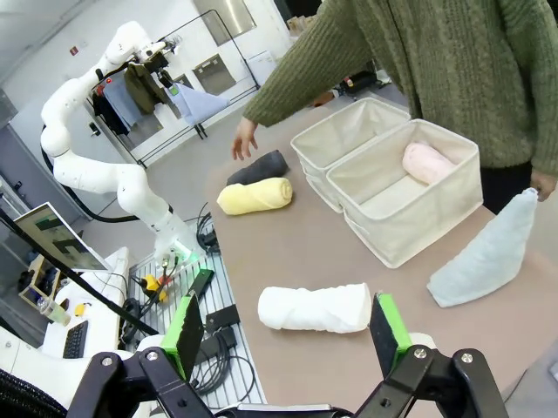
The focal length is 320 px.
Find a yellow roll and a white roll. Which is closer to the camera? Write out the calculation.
Yellow roll: at (270, 193), depth ≈ 87.0 cm
White roll: at (340, 309), depth ≈ 51.5 cm
Comparison: 51.5 < 87.0
Answer: white roll
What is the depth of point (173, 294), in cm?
108.2
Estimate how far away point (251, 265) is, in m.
0.807
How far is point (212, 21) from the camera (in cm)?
357.3
